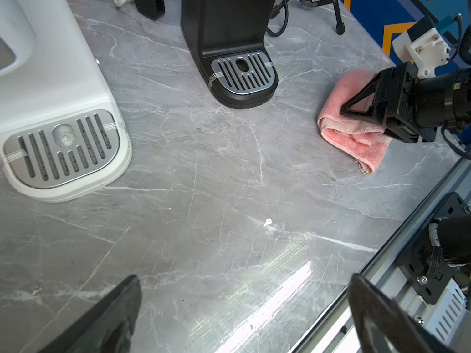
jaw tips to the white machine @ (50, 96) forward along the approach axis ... 16.3 cm
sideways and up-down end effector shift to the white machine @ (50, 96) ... left by 20.2 cm, up by 5.1 cm
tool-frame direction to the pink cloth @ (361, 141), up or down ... down
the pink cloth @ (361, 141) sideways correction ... right by 18.7 cm
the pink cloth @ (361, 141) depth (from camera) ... 33.8 cm
